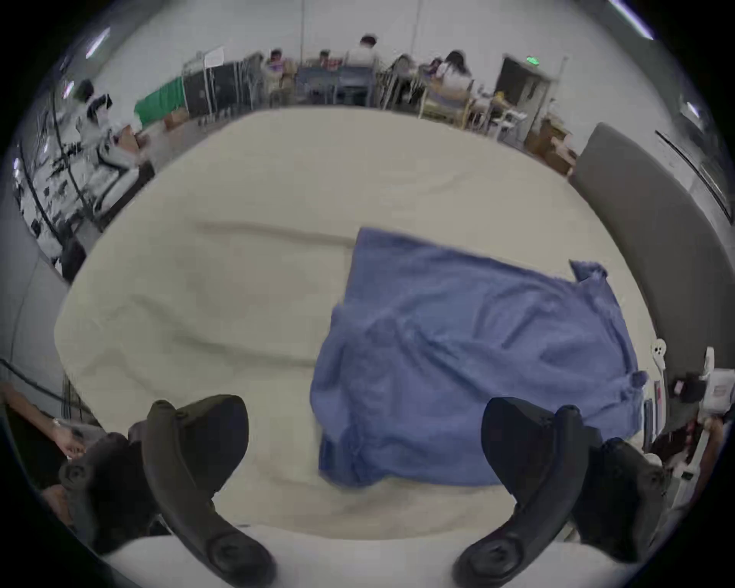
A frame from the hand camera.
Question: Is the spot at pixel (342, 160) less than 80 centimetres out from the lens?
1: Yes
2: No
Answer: 1

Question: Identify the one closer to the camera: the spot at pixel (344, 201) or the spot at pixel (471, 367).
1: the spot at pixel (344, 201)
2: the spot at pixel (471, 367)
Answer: 2

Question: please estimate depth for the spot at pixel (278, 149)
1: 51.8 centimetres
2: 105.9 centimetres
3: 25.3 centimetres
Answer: 1

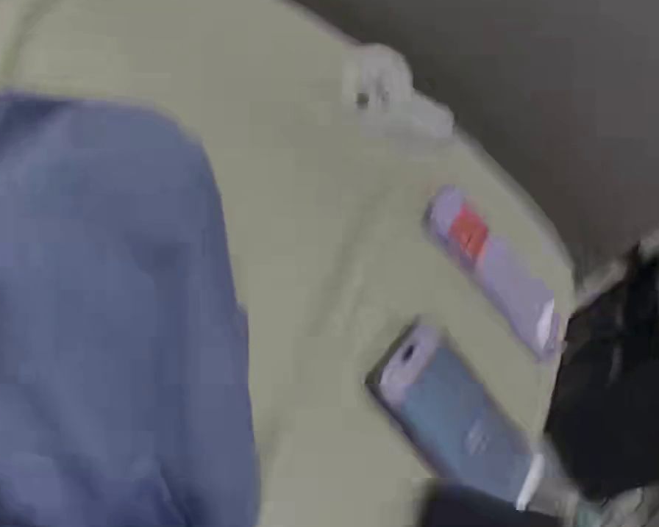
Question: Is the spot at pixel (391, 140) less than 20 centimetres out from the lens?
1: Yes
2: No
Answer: 2

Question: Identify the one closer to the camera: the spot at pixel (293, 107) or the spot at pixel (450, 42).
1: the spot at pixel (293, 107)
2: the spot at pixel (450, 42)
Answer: 1

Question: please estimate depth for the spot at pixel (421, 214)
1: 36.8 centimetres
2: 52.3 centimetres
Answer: 1

